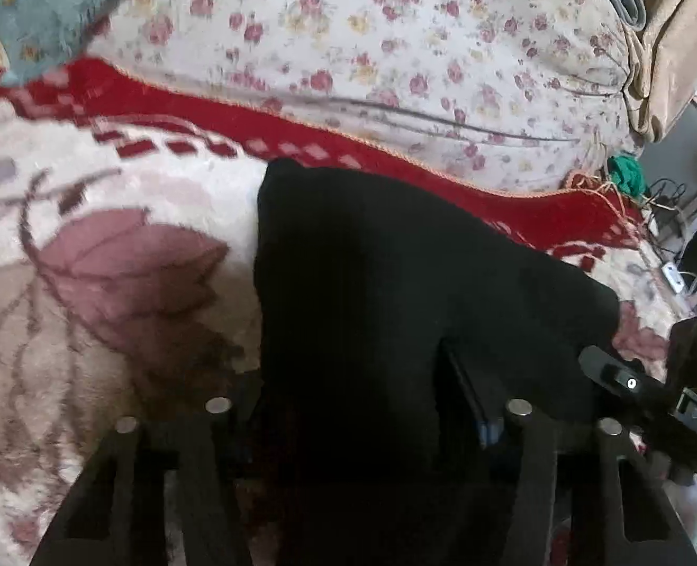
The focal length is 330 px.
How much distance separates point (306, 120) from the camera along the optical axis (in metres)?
0.323

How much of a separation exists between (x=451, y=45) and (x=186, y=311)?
0.420m

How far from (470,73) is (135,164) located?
0.399 meters

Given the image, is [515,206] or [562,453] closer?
[562,453]

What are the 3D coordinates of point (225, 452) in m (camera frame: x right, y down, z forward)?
(-0.031, 0.042, 0.069)

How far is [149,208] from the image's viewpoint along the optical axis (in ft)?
0.463

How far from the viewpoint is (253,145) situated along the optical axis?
0.750 ft

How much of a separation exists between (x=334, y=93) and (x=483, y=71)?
0.225 m

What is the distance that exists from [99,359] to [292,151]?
0.698 feet

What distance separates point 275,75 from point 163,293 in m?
0.266

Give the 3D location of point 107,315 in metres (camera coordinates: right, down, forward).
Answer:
(-0.093, 0.013, 0.100)

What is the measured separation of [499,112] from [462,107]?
0.073 m

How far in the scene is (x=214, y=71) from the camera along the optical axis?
0.256m

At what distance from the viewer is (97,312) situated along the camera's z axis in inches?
3.87

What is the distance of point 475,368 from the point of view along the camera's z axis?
0.097 metres

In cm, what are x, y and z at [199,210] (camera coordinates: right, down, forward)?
(-8.0, -3.8, 15.7)

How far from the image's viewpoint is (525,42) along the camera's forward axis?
35.3cm

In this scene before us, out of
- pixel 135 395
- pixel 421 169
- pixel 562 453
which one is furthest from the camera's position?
pixel 421 169

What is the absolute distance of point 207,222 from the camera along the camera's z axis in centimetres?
15.5

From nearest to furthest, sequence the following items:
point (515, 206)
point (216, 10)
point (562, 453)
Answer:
point (562, 453) → point (216, 10) → point (515, 206)

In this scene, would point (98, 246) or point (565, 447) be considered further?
point (98, 246)

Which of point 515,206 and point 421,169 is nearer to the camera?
point 421,169

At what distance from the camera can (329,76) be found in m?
0.291
